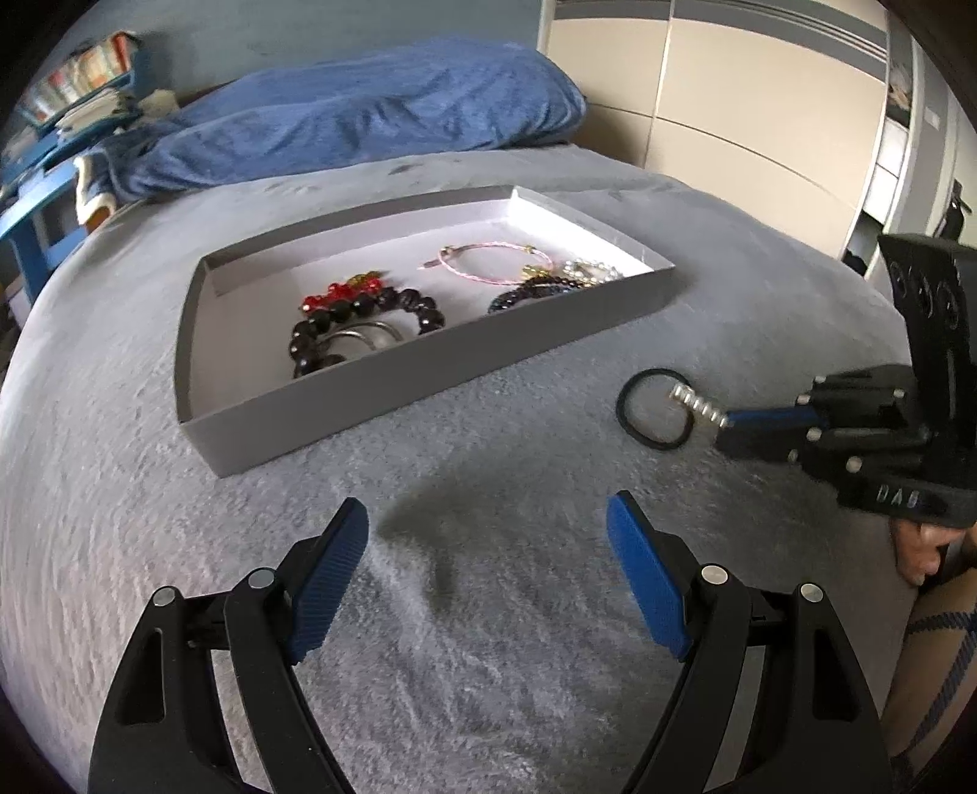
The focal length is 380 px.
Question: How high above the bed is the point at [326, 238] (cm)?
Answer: Its height is 1.8 cm.

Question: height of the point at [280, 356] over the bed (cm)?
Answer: Its height is 0.0 cm.

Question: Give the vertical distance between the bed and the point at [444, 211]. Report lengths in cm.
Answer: It's 1.9 cm up.

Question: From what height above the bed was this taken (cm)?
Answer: It's 12.3 cm up.

